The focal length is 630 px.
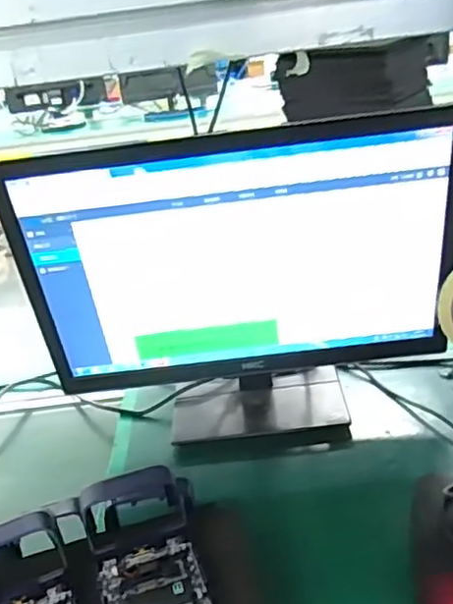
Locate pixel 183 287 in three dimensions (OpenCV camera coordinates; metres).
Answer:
(-0.046, -0.015, 0.676)

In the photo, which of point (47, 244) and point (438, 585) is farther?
point (47, 244)

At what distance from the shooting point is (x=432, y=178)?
612mm

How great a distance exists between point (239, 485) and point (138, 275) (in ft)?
0.803

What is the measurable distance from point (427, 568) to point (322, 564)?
89 millimetres

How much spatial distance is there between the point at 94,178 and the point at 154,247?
0.089 meters

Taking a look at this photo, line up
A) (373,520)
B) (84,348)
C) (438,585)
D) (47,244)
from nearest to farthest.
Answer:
(438,585), (373,520), (47,244), (84,348)

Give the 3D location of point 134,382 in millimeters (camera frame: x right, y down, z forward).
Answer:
(-109, 95, 741)

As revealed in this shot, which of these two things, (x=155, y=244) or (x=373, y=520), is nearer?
(x=373, y=520)

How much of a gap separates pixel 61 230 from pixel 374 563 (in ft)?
1.390

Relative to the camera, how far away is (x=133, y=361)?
2.338 ft

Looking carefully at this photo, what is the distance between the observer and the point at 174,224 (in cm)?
64.3

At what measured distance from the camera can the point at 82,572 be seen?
1.592ft

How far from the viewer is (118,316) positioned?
26.79 inches

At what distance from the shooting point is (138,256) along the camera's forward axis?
0.654 meters

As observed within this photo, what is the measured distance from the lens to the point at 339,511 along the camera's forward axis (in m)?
0.571

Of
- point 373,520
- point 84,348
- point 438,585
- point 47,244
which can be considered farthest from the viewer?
point 84,348

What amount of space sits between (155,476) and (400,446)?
289 mm

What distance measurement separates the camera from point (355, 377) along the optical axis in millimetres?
810

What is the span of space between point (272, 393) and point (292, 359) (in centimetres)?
9.3

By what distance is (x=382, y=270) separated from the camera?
0.664 meters

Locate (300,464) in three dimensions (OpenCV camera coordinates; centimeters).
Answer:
(8.1, 17.7, 67.3)
